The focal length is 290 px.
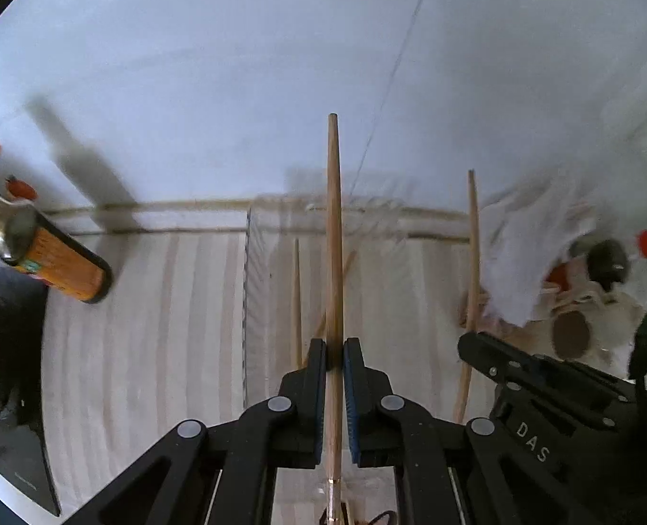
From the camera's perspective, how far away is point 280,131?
21.2cm

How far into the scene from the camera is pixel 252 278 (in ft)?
1.06

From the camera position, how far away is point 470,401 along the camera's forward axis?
0.30m

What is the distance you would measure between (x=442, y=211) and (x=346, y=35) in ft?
0.81

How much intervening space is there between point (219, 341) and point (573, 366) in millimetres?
320

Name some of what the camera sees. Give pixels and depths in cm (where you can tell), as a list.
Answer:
- clear plastic tray (248,290)
- wooden chopstick (335,233): 13.8 cm
- orange can (68,266)
- pale striped wooden counter (140,328): 28.8 cm

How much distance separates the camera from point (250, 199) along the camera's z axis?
30.4cm

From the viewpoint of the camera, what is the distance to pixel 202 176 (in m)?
0.26

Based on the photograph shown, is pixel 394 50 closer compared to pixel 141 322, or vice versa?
pixel 394 50

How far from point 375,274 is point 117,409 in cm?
36.1

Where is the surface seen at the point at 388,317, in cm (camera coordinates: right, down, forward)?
(7.5, 6.3, 32.5)

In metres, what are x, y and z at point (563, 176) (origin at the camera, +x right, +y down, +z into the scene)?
(0.241, -0.090, 0.210)

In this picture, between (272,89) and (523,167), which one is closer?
(272,89)

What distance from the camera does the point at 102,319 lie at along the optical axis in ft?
0.93

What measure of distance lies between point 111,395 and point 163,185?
25.6 cm

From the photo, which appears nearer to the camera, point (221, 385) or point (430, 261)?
point (221, 385)

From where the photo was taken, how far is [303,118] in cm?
19.9

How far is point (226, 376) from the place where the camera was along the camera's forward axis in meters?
0.28
